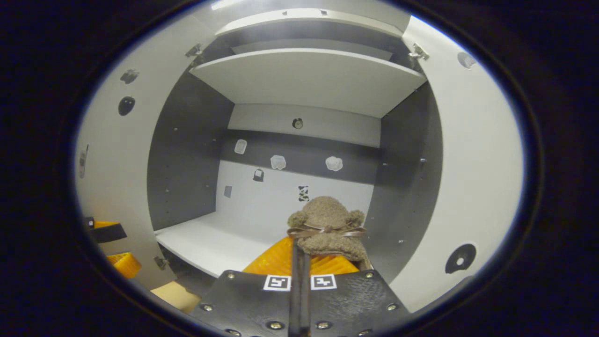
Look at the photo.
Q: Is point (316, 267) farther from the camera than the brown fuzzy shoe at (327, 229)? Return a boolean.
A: false
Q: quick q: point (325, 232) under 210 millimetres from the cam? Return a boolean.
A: true
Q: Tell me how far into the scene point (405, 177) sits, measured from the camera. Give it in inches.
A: 9
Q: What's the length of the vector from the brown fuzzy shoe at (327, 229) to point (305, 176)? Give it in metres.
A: 0.32
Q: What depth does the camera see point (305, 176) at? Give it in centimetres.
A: 44
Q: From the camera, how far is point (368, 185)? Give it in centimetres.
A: 41
